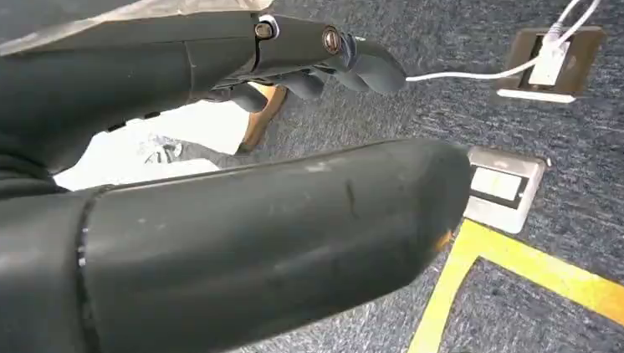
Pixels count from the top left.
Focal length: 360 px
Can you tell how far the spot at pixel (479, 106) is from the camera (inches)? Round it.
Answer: 25
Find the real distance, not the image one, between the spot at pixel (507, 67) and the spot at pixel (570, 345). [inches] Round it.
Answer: 17
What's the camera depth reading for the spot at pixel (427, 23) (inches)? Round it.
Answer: 30
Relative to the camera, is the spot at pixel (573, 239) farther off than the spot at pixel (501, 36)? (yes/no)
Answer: No
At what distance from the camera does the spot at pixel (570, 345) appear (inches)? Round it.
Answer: 19
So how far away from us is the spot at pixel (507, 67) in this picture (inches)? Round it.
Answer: 25
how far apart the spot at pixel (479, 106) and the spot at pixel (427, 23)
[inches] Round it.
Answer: 9
